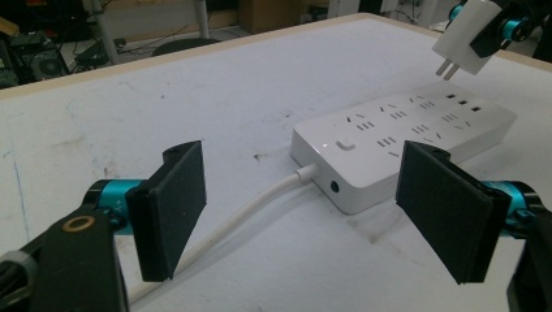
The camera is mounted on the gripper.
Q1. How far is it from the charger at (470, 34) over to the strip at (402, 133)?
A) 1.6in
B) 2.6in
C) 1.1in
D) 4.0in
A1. D

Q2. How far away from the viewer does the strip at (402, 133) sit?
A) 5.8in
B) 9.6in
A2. B

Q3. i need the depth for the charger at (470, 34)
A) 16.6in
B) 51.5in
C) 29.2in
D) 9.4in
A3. D

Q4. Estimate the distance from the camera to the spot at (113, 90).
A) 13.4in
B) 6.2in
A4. A

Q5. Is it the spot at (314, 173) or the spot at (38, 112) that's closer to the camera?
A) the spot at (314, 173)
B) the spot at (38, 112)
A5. A

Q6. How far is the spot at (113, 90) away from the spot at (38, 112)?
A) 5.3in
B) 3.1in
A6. B

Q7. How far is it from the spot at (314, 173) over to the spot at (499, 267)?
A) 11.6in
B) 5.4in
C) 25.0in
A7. B

